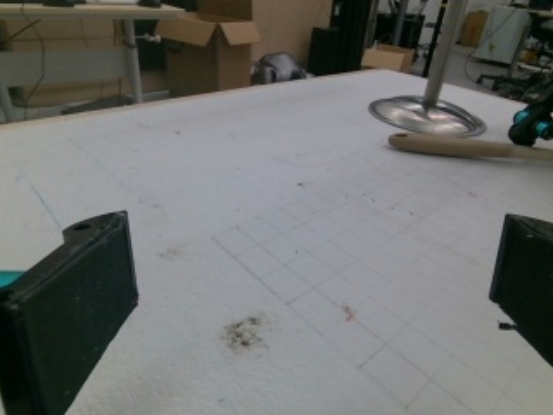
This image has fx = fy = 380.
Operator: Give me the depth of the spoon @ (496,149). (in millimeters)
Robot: The spoon @ (496,149) sits about 390 millimeters away.
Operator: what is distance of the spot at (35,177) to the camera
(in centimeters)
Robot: 29.1 centimeters.
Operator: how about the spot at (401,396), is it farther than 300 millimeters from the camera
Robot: No
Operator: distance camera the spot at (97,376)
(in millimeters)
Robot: The camera is 150 millimeters from the spot at (97,376).
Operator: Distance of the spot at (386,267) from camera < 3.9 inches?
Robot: No
